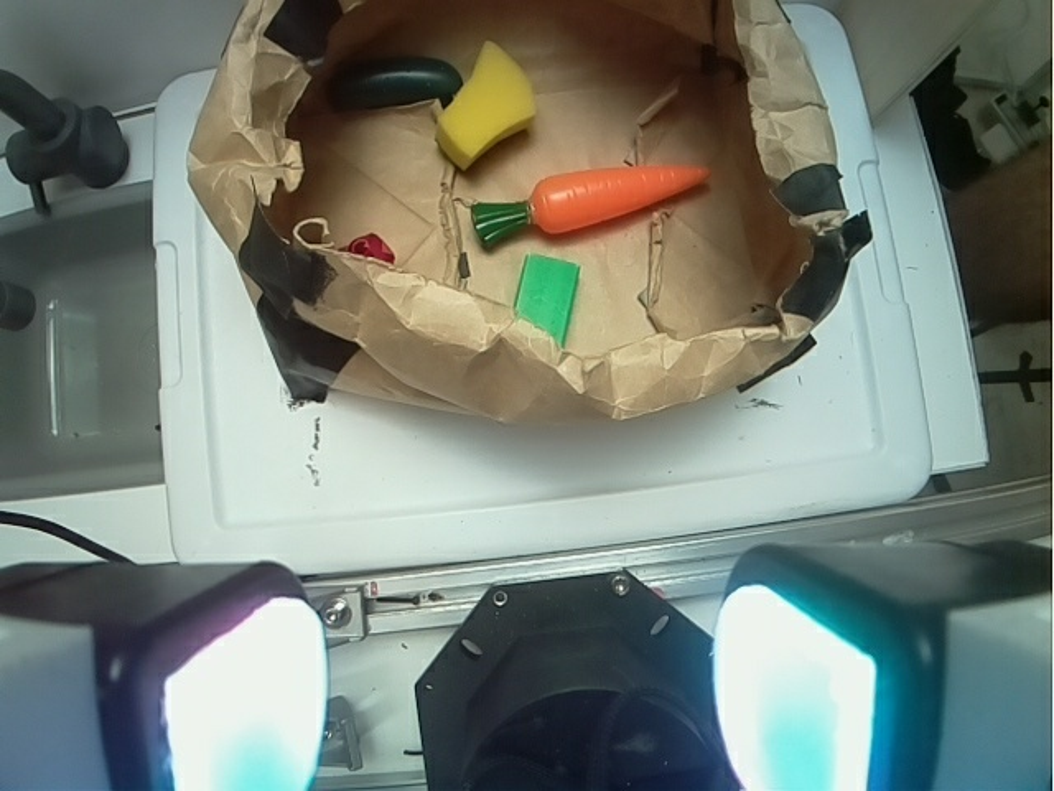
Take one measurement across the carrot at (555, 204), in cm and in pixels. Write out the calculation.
Real span ≈ 12.7 cm
Endpoints: (473, 222), (708, 173)
Span in the image = √((708 - 473)² + (222 - 173)²) = 240 px
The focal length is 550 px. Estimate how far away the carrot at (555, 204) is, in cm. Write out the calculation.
Depth = focal length × real span / span in the image = 550 × 12.7 / 240 = 29.1 cm
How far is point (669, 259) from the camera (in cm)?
29.1
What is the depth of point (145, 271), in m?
0.304
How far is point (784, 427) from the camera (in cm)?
28.6
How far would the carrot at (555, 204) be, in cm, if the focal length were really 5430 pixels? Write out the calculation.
Depth = focal length × real span / span in the image = 5430 × 12.7 / 240 = 287.3 cm
